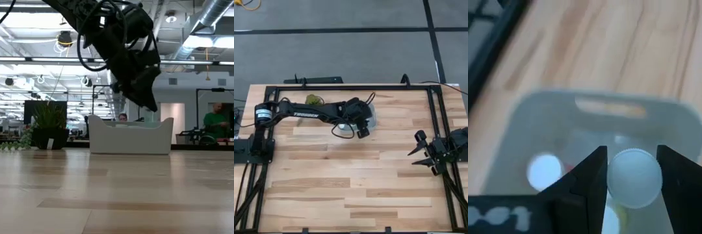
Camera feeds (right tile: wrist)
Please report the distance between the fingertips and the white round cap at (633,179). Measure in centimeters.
1.9

